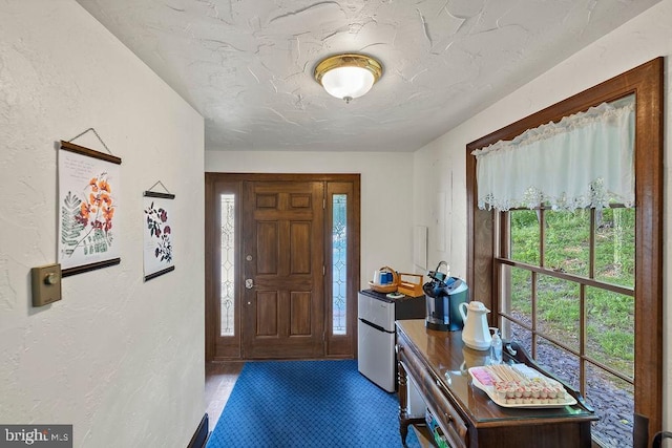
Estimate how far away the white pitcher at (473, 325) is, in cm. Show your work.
Endpoints: (474, 301), (477, 350)
Actual span ~ 26.4 cm
Span in the image = sqrt((477 - 474)**2 + (350 - 301)**2) = 49 px
Focal length ~ 310 px
Depth = focal length * actual span / span in the image = 310 * 26.4 / 49 = 167.0 cm
